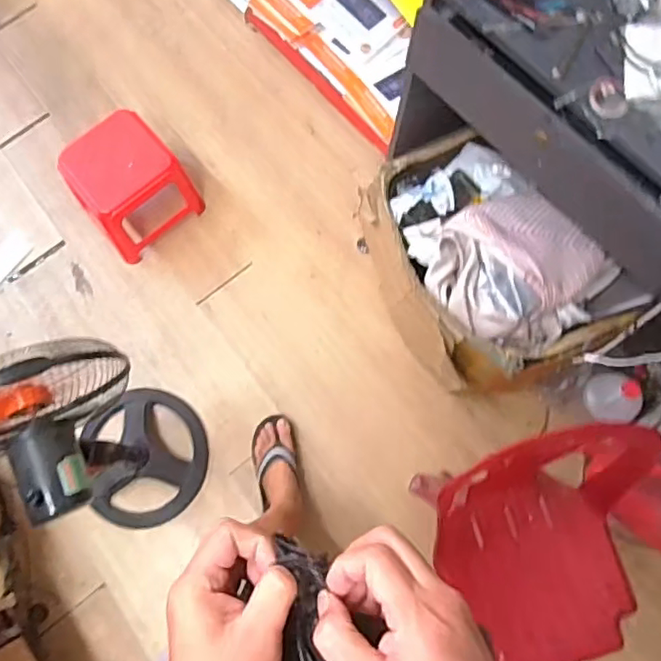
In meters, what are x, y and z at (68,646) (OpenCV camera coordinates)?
(-0.601, 0.715, 1.326)

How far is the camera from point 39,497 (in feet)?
2.89

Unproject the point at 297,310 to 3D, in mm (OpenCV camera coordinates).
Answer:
(-91, -57, 1513)

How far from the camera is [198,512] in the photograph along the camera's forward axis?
1.39 m

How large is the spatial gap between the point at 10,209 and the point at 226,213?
62.4 cm

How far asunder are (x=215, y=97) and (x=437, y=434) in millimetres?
1126

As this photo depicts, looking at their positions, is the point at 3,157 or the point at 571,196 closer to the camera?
the point at 571,196

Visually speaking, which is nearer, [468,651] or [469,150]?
[468,651]

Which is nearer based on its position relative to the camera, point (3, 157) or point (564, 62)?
point (564, 62)

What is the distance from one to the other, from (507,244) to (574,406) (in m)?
0.44

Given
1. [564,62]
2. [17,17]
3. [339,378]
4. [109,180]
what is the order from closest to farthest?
[564,62], [109,180], [339,378], [17,17]

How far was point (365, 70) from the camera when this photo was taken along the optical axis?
5.118 feet

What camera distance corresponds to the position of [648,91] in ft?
2.56

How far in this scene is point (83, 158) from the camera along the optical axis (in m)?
1.32

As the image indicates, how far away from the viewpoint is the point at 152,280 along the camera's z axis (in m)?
1.49

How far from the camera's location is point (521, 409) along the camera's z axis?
142.7 centimetres

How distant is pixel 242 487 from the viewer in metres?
1.39

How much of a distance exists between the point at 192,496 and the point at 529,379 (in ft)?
2.73

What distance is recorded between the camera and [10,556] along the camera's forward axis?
1343mm

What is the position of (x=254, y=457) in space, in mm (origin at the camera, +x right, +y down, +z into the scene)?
(-187, 296, 1395)

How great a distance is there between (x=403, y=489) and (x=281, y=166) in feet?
2.95

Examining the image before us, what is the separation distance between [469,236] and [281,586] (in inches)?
38.50

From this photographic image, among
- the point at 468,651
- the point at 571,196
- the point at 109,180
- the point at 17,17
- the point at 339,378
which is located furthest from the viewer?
the point at 17,17
